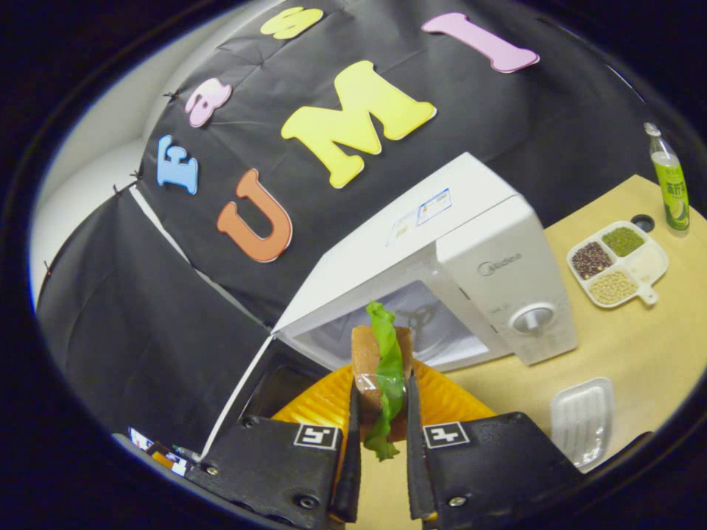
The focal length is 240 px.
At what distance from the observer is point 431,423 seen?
68mm

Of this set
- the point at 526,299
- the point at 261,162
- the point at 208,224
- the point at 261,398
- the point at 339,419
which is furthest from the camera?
the point at 208,224

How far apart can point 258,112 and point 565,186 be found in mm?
847

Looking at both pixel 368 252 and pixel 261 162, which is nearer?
pixel 368 252

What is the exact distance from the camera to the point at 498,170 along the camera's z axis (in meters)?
0.432

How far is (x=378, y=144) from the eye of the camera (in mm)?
502

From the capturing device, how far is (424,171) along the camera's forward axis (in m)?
0.503

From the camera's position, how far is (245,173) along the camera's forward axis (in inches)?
25.36

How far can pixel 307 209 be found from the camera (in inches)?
25.67

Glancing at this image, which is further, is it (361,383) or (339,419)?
(361,383)

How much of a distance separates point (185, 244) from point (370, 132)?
971mm

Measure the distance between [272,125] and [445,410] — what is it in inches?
28.70

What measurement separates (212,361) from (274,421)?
932 millimetres

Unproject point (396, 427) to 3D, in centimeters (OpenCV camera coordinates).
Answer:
(1.8, 8.8, 8.6)

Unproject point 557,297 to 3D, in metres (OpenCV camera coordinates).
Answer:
(0.179, 0.031, 0.148)

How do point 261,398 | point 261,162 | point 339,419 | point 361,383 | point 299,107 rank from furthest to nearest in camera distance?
point 261,162, point 299,107, point 261,398, point 361,383, point 339,419

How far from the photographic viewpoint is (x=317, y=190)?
24.01 inches

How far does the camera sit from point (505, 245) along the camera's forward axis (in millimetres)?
137

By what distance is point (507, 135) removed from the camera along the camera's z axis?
14.65 inches

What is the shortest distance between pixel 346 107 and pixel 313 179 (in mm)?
242

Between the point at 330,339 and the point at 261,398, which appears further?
the point at 330,339

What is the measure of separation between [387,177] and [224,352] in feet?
2.900

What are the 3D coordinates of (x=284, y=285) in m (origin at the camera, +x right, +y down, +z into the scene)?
(-0.260, 0.088, 0.856)
